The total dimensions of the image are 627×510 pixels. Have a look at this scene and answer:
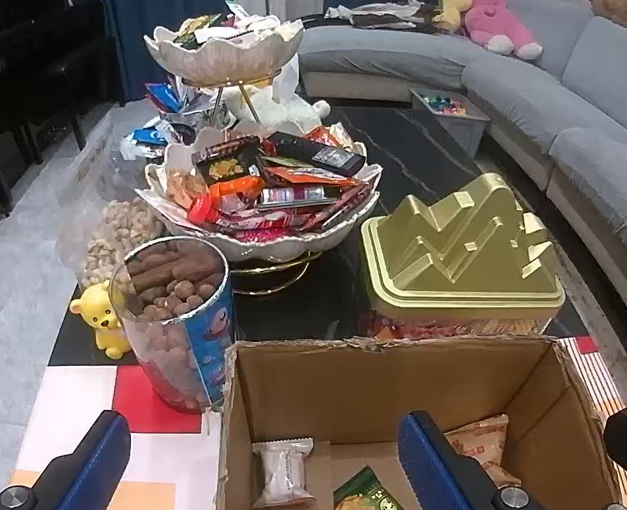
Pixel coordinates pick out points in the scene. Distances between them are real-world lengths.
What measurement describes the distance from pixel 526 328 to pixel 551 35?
2171 mm

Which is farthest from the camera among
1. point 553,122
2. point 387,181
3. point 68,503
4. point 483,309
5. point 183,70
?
point 553,122

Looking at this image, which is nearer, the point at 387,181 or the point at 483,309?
the point at 483,309

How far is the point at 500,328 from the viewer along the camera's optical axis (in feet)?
1.207

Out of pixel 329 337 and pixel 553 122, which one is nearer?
pixel 329 337

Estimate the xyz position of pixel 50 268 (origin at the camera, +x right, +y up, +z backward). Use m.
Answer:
(-0.838, -0.020, -1.106)

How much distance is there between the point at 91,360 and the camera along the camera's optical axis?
0.392 metres

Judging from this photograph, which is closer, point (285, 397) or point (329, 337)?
point (285, 397)

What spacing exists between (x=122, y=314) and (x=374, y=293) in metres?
0.211

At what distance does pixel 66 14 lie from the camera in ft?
4.955

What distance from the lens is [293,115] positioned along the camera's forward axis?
678mm

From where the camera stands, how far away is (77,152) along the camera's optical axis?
175.9 centimetres

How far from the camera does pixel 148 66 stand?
217.2 centimetres

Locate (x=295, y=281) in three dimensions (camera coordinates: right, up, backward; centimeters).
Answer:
(-2.2, -3.3, -50.0)

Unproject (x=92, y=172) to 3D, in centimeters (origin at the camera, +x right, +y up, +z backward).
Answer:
(-26.4, 10.8, -43.4)

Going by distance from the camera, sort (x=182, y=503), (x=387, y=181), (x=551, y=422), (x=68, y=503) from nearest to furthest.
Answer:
(x=68, y=503) < (x=551, y=422) < (x=182, y=503) < (x=387, y=181)

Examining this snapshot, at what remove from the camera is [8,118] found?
1.339 m

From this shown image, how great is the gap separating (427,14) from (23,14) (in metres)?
2.194

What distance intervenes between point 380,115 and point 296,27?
0.531 meters

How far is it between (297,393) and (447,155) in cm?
67.3

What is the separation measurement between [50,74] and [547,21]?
8.348 ft

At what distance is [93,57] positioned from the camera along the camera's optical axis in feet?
5.858

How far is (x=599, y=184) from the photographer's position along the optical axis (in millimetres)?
911
